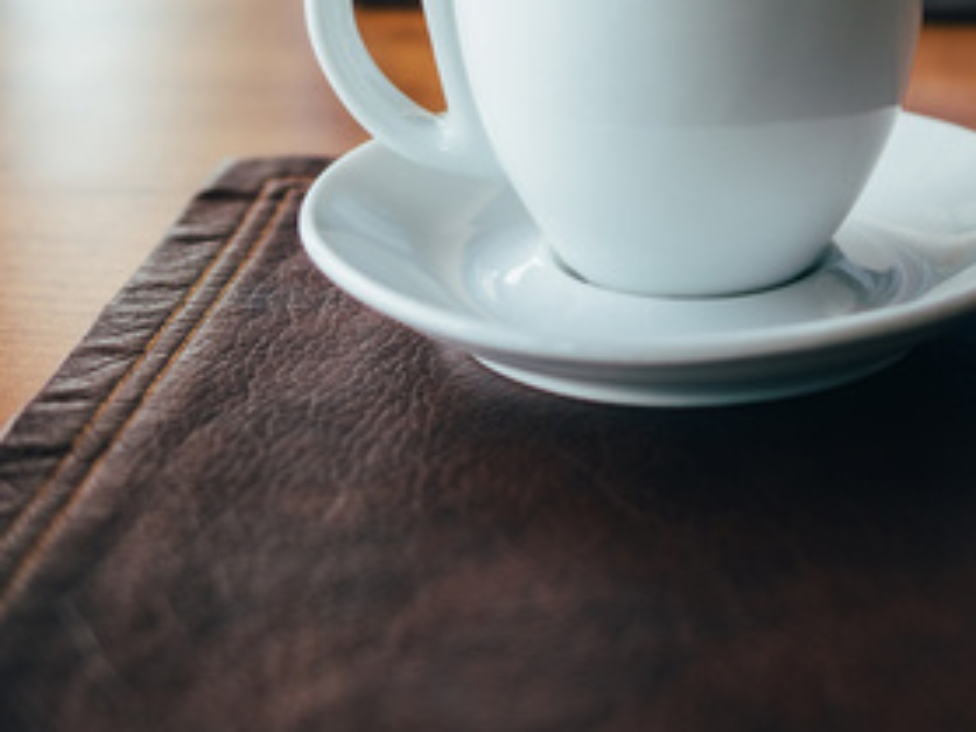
The point at x=722, y=541 is how far from the white teacup @ x=648, y=50, in millimetres? Answer in JSON.
=> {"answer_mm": 103}
The white teacup — depth, in millimetres? Answer in JSON.
=> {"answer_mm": 566}
Depth reading at the point at x=617, y=110, in millimetres? Answer in JSON.
=> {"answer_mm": 574}
